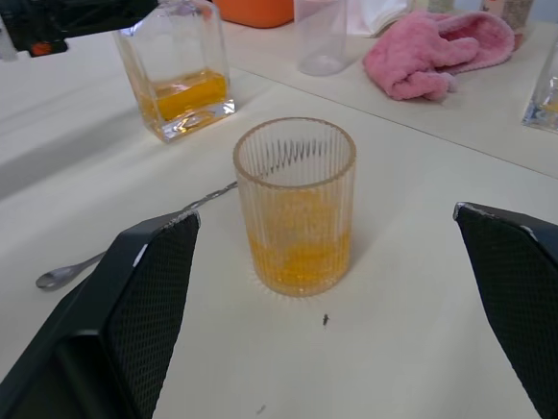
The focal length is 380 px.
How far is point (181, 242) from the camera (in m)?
0.087
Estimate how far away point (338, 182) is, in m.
0.193
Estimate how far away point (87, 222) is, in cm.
30.2
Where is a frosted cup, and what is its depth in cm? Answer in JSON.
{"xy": [321, 6], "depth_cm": 44.3}
